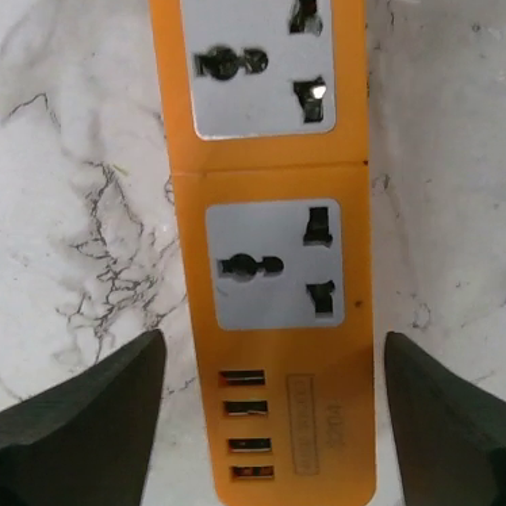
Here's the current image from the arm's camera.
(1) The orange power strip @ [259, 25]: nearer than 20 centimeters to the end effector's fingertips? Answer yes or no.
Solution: Yes
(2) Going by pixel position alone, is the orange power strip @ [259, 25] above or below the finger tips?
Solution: Above
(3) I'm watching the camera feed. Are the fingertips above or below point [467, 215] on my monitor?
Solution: Below
